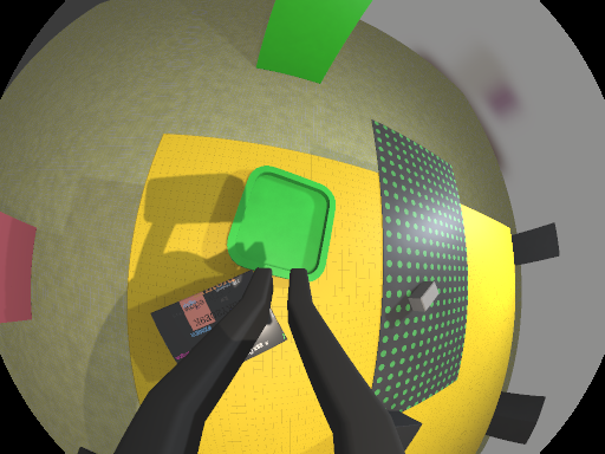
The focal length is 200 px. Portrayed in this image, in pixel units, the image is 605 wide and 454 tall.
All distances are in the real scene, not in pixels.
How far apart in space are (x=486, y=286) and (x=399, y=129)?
1.451 m

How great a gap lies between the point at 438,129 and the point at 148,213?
2553 mm

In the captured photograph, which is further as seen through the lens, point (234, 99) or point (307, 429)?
point (234, 99)

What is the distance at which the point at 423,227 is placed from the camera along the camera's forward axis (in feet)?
0.961

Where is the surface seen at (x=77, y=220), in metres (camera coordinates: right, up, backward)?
(-1.051, 0.030, -0.531)

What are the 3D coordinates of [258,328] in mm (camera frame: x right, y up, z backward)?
(-18, -41, -75)

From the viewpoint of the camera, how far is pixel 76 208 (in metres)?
0.535

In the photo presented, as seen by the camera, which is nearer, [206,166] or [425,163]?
[206,166]

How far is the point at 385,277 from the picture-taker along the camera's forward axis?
24.4 cm

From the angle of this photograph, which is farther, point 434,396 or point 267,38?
point 267,38

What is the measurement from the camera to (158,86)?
809 mm

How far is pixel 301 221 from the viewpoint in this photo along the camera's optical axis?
22.0 centimetres

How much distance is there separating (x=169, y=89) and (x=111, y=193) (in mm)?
696

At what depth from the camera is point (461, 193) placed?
1561 millimetres

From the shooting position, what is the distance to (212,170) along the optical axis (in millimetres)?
202

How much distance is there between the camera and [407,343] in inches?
9.15

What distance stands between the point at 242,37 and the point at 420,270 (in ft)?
6.555
